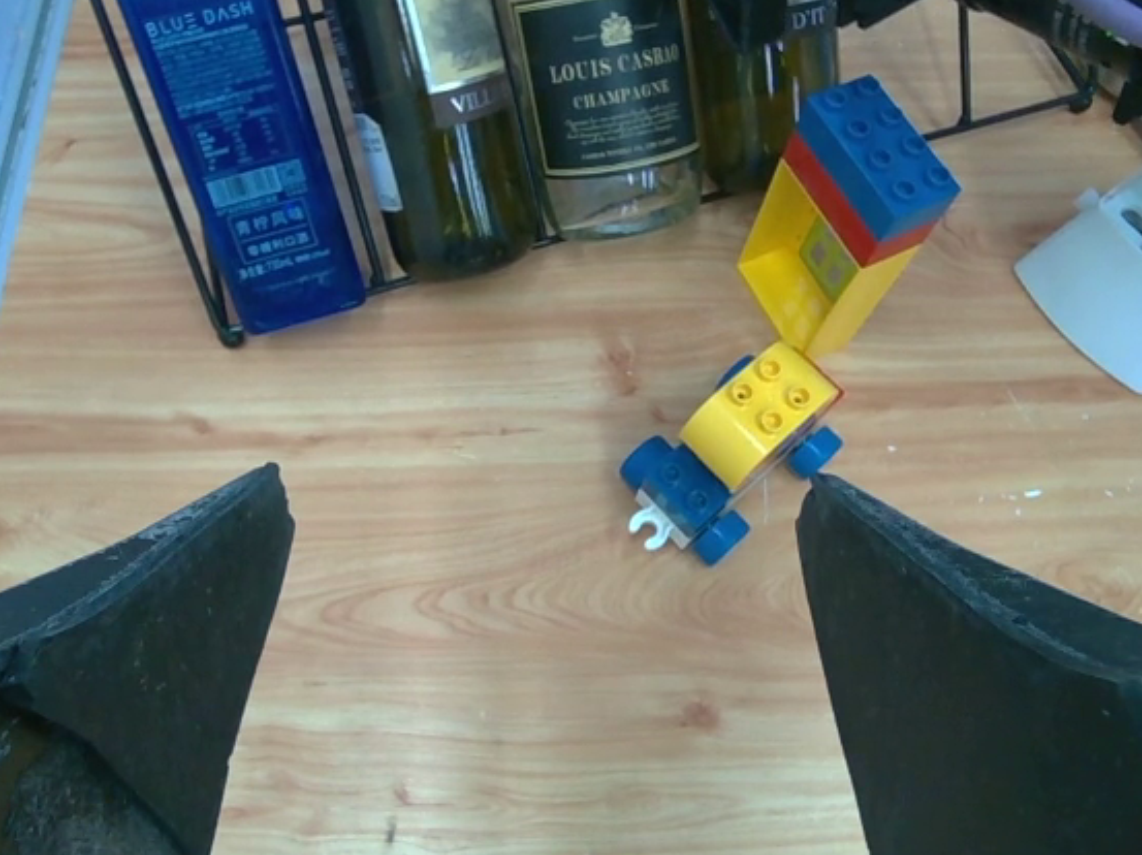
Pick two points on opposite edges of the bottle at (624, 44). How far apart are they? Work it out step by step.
Physical span ~ 7.7 cm
Edge pixels: (515, 65), (683, 33)
Apparent span = sqrt((683 - 515)**2 + (65 - 33)**2) = 171 px
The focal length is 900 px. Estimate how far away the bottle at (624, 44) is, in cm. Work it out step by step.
Depth = focal length * physical span / apparent span = 900 * 7.7 / 171 = 40.5 cm
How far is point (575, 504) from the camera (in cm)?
42.5
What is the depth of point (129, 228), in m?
0.483
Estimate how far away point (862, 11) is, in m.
0.351
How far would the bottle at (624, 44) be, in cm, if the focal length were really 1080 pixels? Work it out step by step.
Depth = focal length * physical span / apparent span = 1080 * 7.7 / 171 = 48.6 cm
